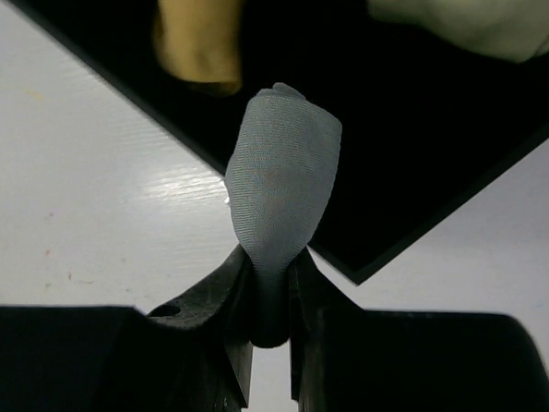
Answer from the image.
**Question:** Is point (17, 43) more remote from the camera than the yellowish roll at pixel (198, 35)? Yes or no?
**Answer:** Yes.

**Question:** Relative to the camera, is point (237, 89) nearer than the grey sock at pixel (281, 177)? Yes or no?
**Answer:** No.

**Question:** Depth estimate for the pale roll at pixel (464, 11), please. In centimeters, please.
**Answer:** 13.9 cm.

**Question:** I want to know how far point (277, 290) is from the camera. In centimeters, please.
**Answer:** 11.6 cm.

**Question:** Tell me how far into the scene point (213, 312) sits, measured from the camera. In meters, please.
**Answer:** 0.074 m.

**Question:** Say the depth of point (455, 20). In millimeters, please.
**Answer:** 143 mm.

